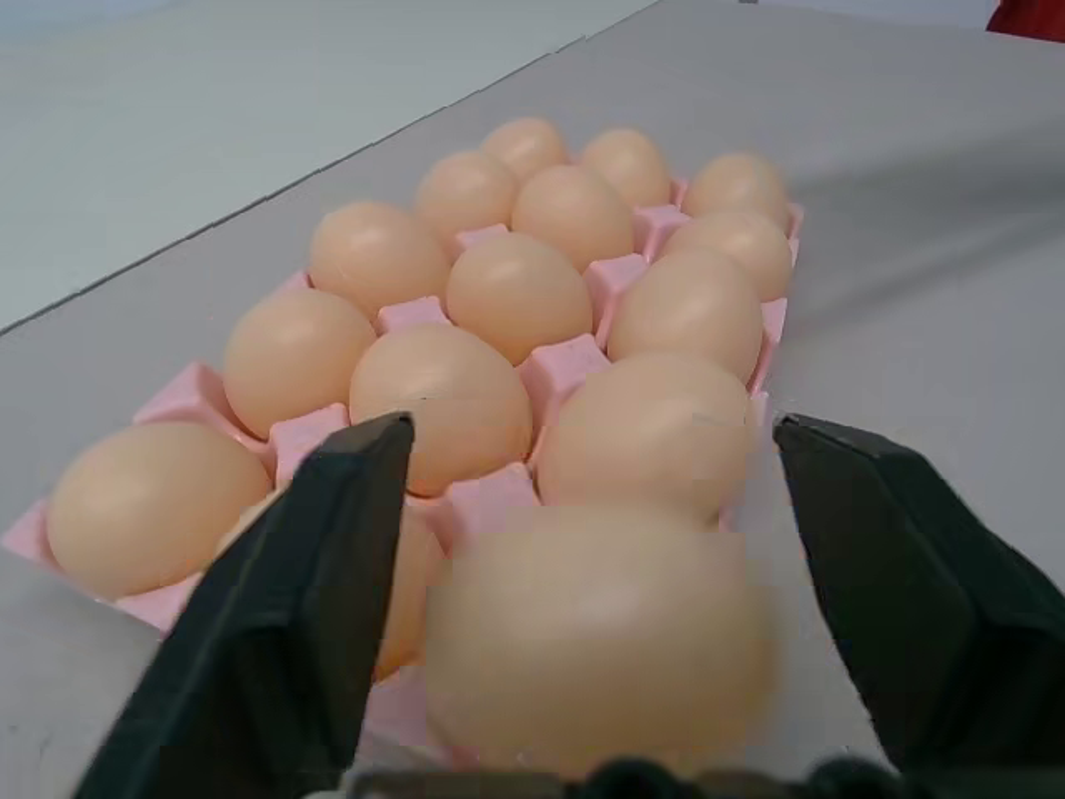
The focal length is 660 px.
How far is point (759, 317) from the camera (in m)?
0.171
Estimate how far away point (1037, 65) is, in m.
0.477
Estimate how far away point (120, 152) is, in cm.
33.3
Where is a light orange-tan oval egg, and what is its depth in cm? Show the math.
Location: (568, 207)
Endpoints: (526, 183), (631, 250)
Size in the image = sqrt((631 - 526)^2 + (250 - 183)^2) = 125 px
Actual size: about 4.0 cm
Distance from the camera = focal length * actual size / size in the image = 660 * 4.0 / 125 = 21.1 cm
